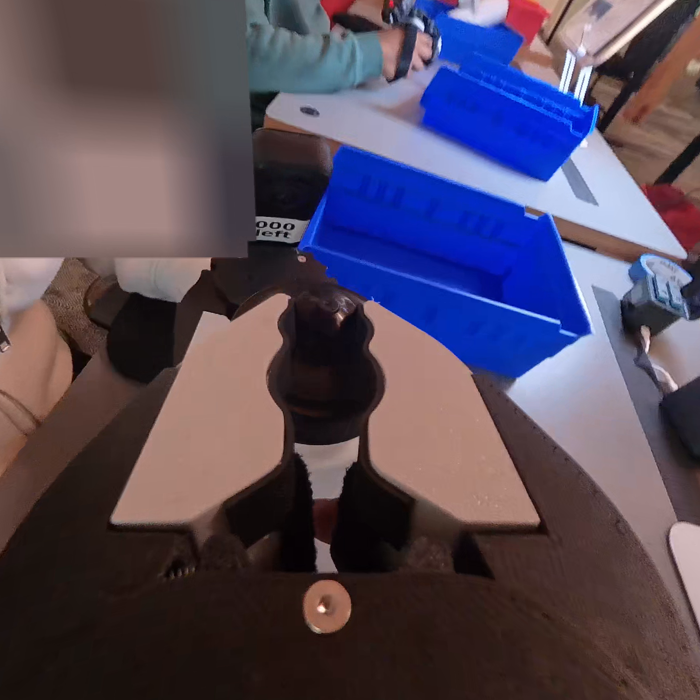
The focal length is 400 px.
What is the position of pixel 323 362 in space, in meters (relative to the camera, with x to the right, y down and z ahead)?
(-0.010, 0.003, 0.135)

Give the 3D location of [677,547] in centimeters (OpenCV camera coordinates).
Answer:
(29.2, 17.5, 39.3)

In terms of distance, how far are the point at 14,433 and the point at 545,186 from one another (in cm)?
84.4

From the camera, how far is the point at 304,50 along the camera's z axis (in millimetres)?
671

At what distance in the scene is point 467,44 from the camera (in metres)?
1.120

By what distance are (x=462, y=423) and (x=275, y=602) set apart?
4.8 centimetres

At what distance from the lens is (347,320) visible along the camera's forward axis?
132 mm

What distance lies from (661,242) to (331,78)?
65.8cm

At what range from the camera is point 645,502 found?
1.371ft

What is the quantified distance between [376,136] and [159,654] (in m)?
0.761

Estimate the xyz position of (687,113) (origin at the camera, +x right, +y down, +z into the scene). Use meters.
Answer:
(3.962, -2.830, 4.886)

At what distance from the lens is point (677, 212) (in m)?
2.306

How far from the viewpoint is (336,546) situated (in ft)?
0.982

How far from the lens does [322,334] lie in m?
0.132

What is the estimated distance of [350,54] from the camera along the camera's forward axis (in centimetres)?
71.7

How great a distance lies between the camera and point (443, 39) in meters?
1.096

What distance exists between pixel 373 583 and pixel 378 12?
1.725 m

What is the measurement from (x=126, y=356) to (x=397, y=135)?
615 mm
